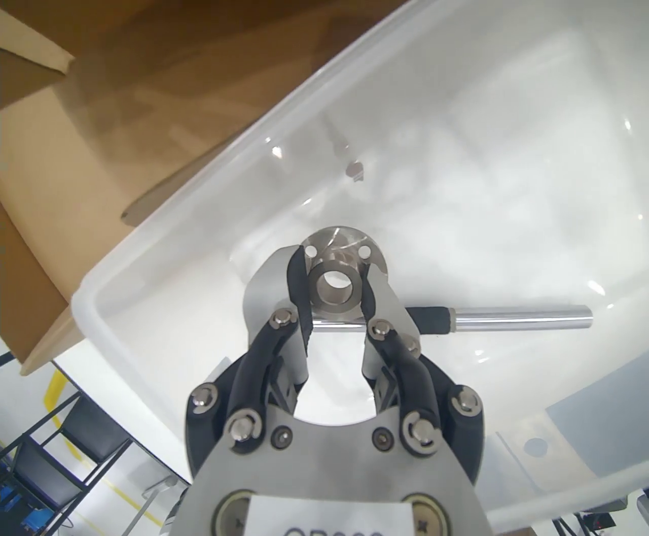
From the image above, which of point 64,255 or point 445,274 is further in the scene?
point 64,255

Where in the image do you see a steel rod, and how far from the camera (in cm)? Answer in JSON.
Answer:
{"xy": [522, 320], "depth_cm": 16.5}

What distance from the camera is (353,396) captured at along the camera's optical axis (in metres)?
0.221

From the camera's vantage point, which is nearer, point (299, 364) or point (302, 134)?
point (299, 364)

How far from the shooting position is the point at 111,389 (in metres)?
0.294

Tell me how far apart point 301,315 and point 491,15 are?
0.183 m

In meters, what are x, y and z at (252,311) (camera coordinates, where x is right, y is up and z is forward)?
(-0.030, -0.018, 0.106)

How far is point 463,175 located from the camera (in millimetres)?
147

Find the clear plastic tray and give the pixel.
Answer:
(167,213)

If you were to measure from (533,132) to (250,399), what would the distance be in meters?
0.195

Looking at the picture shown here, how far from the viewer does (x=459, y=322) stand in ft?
0.563

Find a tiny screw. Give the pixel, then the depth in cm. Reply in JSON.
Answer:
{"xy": [355, 169], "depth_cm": 15.6}

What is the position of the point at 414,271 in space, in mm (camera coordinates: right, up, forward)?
(66, -1, 173)

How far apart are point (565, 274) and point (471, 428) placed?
15.6 centimetres

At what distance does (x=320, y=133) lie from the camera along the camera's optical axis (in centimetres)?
15.1

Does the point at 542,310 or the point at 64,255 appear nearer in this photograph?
the point at 542,310

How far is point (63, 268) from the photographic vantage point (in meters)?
0.237

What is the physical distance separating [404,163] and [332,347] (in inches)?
5.95

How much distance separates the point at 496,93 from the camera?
128 mm

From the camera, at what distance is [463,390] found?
0.247 feet

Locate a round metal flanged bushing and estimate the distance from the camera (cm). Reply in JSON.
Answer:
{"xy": [336, 264], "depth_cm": 12.5}
